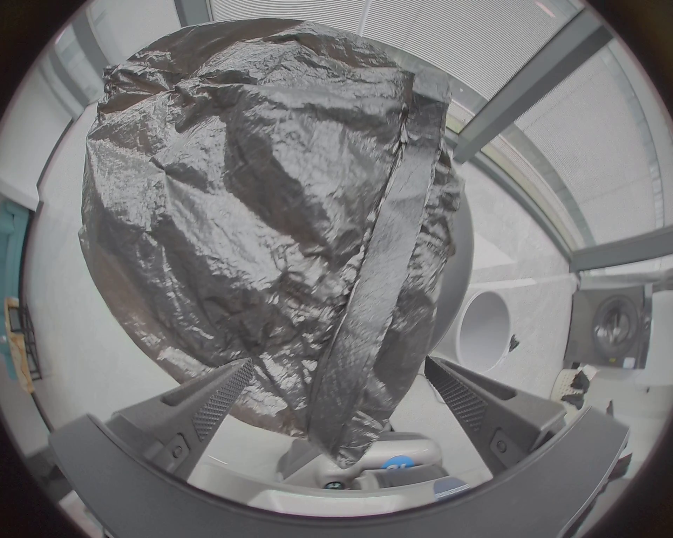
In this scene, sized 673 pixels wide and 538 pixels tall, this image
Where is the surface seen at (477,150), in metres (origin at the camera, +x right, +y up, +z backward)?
(0.618, 0.522, -0.576)

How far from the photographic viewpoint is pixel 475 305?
0.457 m

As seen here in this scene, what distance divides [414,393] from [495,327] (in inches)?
13.08

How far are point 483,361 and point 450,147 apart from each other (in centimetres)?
84.7

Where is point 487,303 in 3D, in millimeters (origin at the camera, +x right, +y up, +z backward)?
(427, -96, -420)

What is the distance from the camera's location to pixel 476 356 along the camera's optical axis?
405mm

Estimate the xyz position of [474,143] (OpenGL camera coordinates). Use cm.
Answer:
(57.8, 53.3, -54.6)

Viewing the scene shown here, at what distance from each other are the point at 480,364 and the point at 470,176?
29.14 inches

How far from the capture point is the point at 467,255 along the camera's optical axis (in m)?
0.139

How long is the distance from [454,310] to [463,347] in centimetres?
50.3

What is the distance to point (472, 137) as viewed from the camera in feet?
1.743

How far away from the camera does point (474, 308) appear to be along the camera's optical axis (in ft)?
1.533

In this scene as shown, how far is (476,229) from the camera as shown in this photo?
1.994 ft

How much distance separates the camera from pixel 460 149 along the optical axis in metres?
0.605

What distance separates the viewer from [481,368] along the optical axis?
1.147 feet

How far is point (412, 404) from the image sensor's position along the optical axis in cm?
50.0
